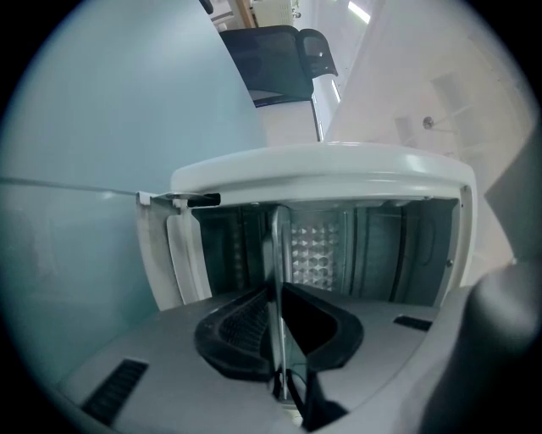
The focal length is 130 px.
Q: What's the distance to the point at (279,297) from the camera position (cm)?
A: Approximately 9.6 cm.
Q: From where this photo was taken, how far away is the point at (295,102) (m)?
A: That's 0.477 m.
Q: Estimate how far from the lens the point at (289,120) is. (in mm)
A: Estimated at 494 mm.
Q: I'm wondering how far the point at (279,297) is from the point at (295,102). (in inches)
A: I'd say 29.1 in.
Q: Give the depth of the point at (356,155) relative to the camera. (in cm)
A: About 5.1 cm.
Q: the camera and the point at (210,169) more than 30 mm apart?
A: Yes.
